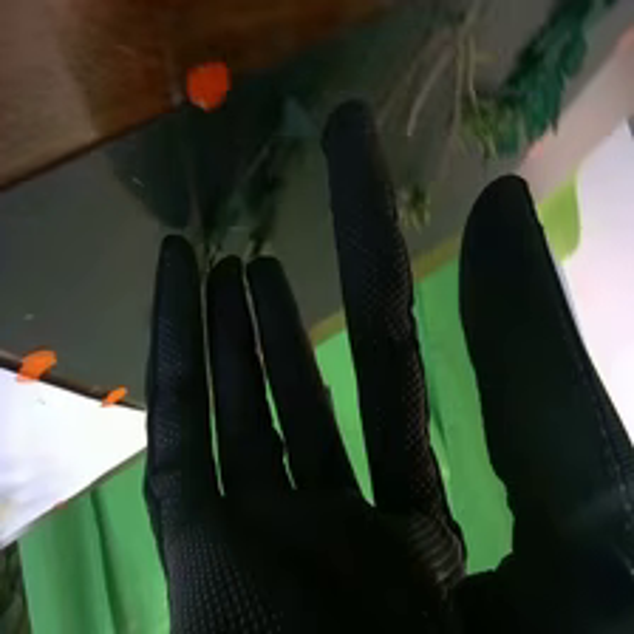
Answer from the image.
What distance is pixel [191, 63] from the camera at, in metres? 0.096
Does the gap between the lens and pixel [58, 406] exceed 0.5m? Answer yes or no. no
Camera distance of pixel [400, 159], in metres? 0.204
